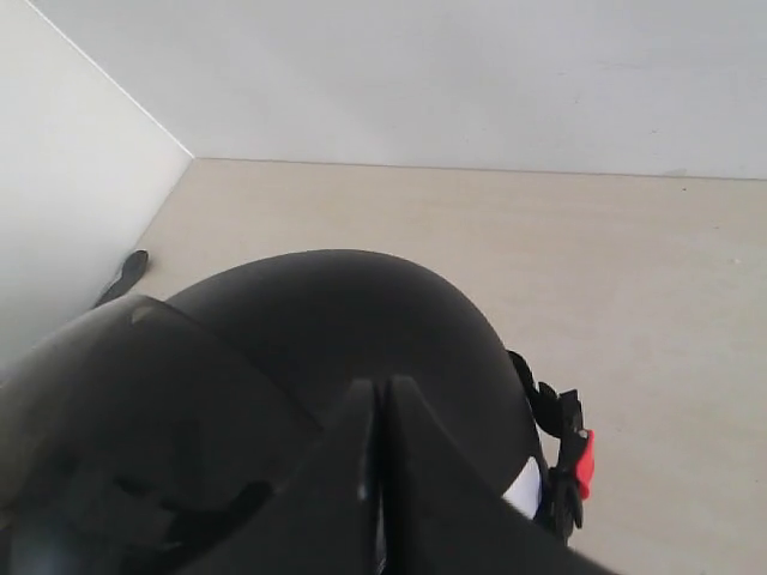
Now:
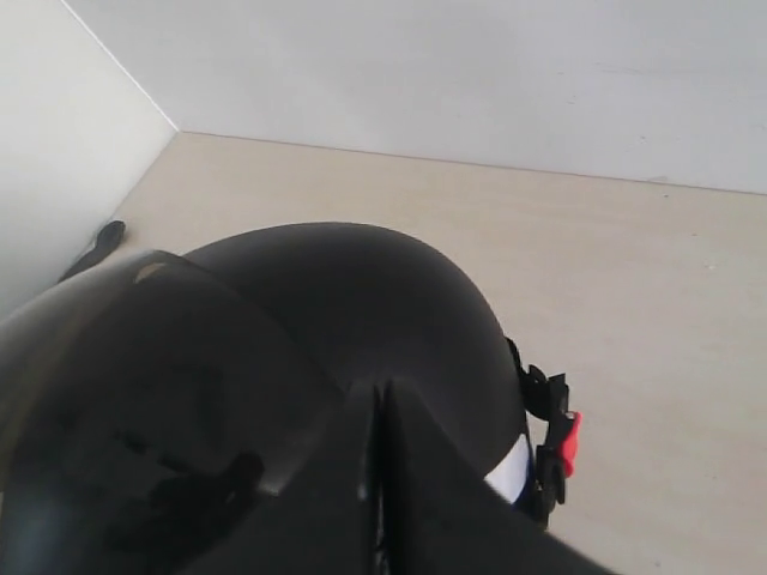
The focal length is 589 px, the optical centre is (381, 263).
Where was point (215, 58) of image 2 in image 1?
[222, 84]
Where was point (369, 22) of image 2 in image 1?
[367, 37]
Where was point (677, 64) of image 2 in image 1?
[682, 54]
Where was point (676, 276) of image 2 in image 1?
[699, 271]
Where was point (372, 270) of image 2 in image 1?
[357, 300]
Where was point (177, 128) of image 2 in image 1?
[193, 155]
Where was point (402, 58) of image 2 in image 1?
[402, 70]
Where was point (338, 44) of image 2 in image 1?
[339, 62]
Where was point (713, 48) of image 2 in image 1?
[717, 35]
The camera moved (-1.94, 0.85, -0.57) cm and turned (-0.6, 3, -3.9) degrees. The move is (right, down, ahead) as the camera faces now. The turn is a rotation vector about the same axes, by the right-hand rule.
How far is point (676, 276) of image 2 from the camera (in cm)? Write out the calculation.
Same point in image 1: (699, 271)
Lens distortion: small
Without the rotation = (699, 271) rotated by (0.6, -3, 3.9) degrees = (659, 285)
Parallax in x = 659 - 676 = -17 px
Pixels from centre = 659 - 381 = 278 px
Depth = (focal length · move right - pixels from centre · move ahead) / parallax = (589 · (-1.94) - 278 · (-0.57)) / (-17) = (-1142.66 - (-158.46)) / (-17) = -984.2 / (-17) = 57.9 cm
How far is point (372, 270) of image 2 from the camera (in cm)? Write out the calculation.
Same point in image 1: (357, 300)
Lens distortion: small
Without the rotation = (357, 300) rotated by (0.6, -3, 3.9) degrees = (324, 291)
Parallax in x = 324 - 372 = -48 px
Pixels from centre = 324 - 381 = -57 px
Depth = (focal length · move right - pixels from centre · move ahead) / parallax = (589 · (-1.94) - (-57) · (-0.57)) / (-48) = (-1142.66 - 32.49) / (-48) = -1175.15 / (-48) = 24.5 cm
